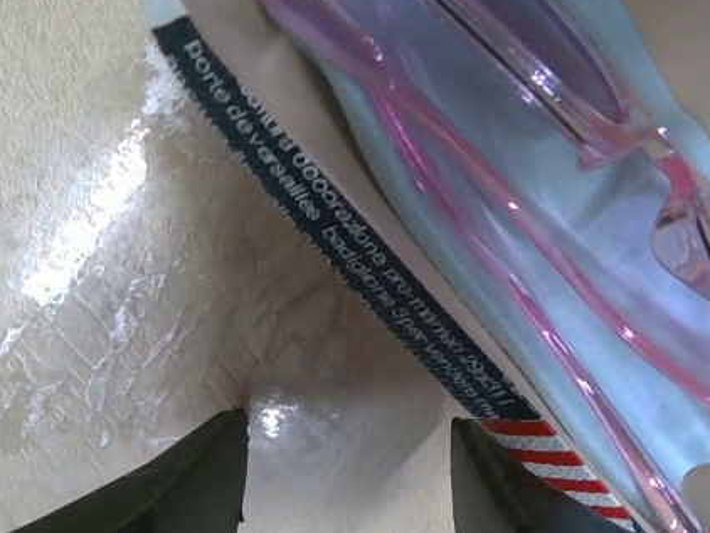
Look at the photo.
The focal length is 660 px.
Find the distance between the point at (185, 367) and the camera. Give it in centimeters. 14.9 cm
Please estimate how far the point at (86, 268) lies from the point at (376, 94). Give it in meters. 0.076 m
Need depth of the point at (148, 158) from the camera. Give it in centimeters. 13.5 cm
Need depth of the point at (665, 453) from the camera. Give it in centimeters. 12.4 cm
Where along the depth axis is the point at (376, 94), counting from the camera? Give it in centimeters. 10.0 cm
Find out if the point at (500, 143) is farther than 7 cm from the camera yes
